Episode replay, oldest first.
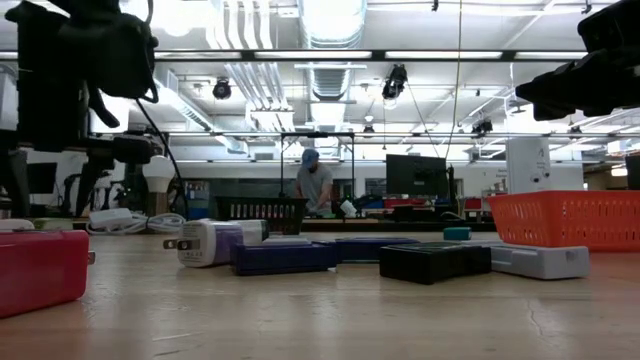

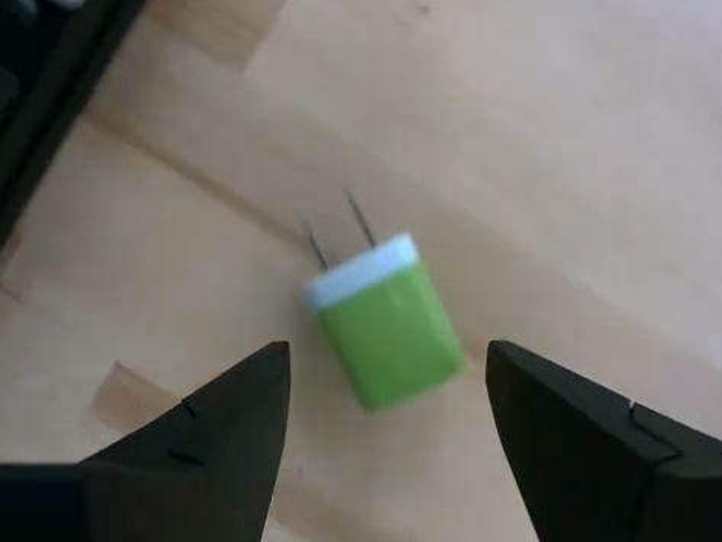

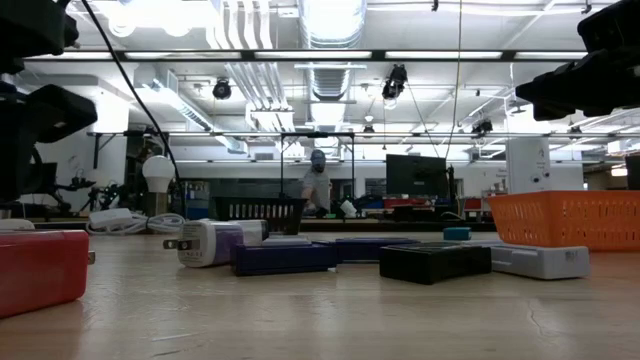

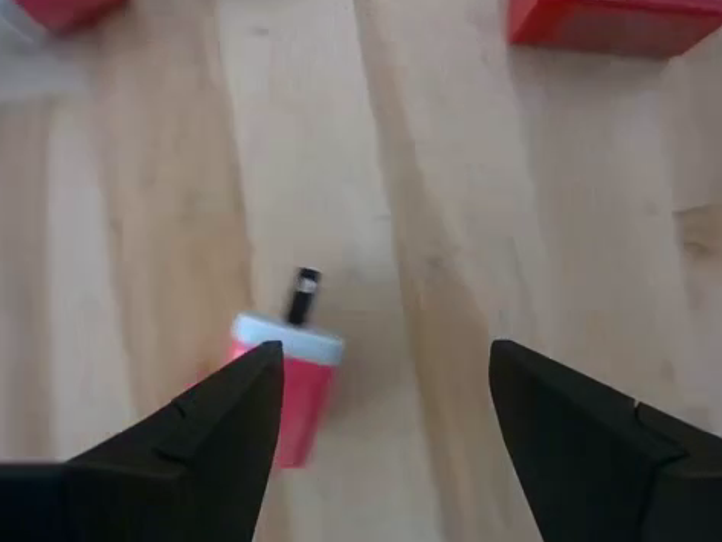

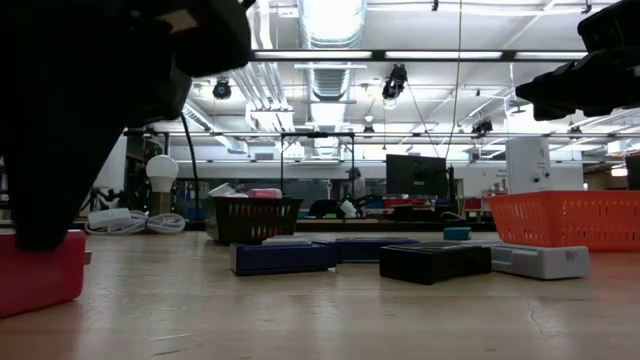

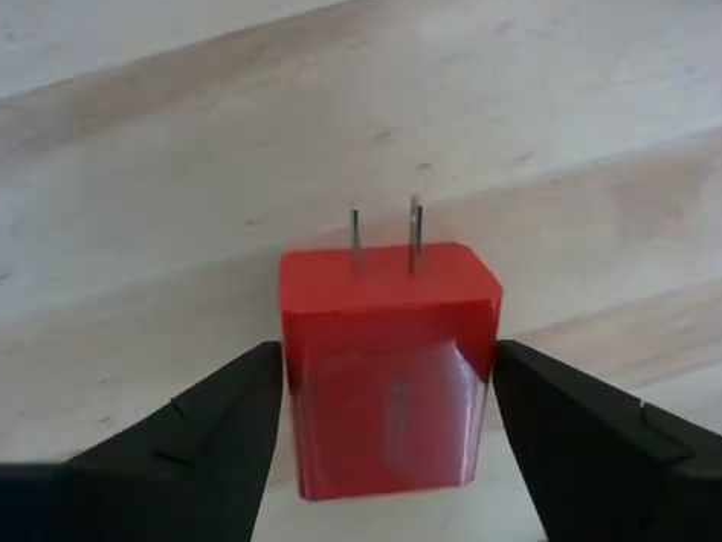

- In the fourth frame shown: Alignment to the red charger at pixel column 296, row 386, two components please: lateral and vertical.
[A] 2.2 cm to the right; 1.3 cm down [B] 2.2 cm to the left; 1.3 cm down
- B
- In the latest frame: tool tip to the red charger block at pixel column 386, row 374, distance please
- 0.9 cm
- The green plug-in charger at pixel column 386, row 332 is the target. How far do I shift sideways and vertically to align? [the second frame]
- 0.1 cm to the left; 0.6 cm up
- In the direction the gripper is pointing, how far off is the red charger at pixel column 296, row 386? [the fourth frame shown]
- 0.8 cm
